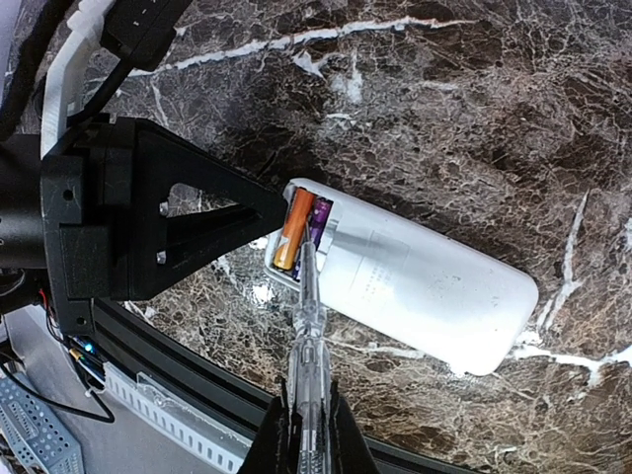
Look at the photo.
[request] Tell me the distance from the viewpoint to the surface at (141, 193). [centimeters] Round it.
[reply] Roughly 11 centimeters
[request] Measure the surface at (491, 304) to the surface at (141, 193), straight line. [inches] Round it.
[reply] Roughly 6 inches
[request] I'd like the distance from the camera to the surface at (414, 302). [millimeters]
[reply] Roughly 145 millimeters
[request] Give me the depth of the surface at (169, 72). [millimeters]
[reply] Roughly 192 millimeters
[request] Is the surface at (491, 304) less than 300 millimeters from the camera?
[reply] Yes
